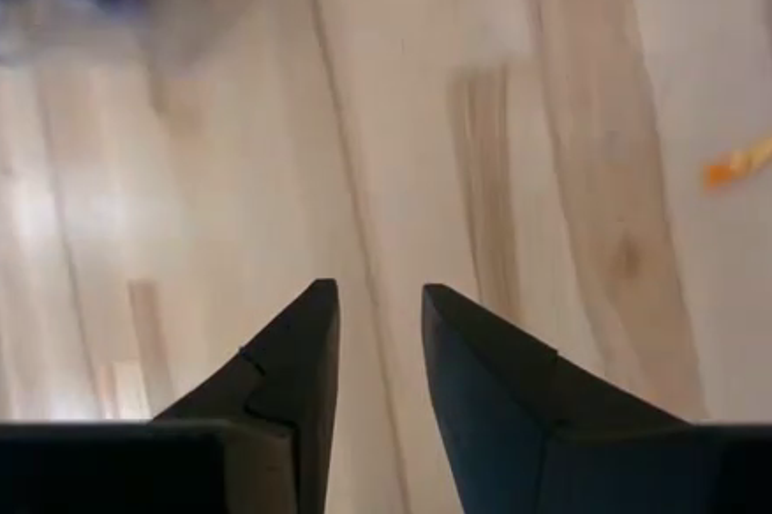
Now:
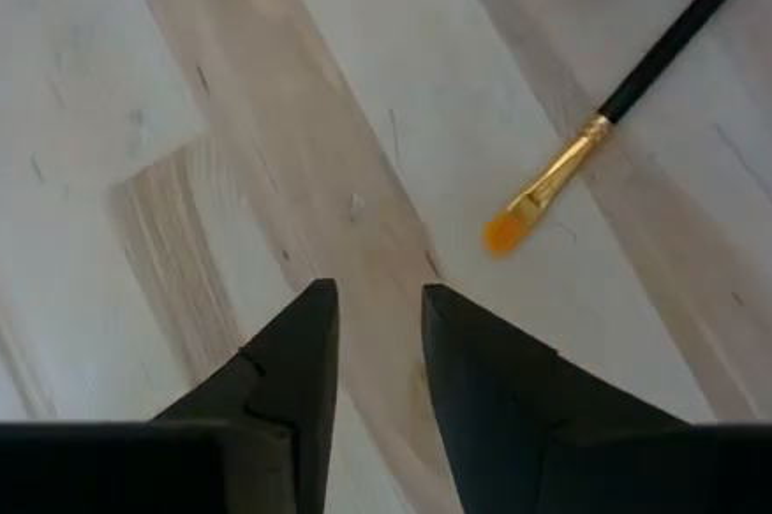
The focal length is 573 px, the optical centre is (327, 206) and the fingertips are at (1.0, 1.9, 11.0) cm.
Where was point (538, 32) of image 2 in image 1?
out of view
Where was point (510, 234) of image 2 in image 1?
[723, 179]
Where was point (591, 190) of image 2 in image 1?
out of view
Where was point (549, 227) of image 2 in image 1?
[755, 181]
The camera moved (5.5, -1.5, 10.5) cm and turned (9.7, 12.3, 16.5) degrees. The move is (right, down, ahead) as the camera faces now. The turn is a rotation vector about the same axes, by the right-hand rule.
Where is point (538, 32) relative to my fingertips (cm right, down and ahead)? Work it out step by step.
In image 1: out of view, so can't triangulate
Depth by eye ≈ 15.8 cm
Right of the camera = (x − centre x) × depth / focal length = (538 − 327) × 15.8 / 573 = 5.8 cm
Down from the camera = (y − centre y) × depth / focal length = (32 − 206) × 15.8 / 573 = -4.8 cm
From the fingertips = (right, down, depth) − fingertips = (5.8, -4.8, 15.8) − (1.0, 1.9, 11.0) = (4.8, -6.7, 4.8) cm
Between the fingers? no
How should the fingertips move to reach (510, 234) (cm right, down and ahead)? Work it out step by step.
In image 1: (723, 179)
Lens distortion: too large to triangulate
Depth by eye ≈ 16.0 cm
Right of the camera = (x − centre x) × depth / focal length = (510 − 327) × 16.0 / 573 = 5.1 cm
Down from the camera = (y − centre y) × depth / focal length = (234 − 206) × 16.0 / 573 = 0.8 cm
From the fingertips = (right, down, depth) − fingertips = (5.1, 0.8, 16.0) − (1.0, 1.9, 11.0) = (4.1, -1.1, 5.0) cm
Between the fingers? no
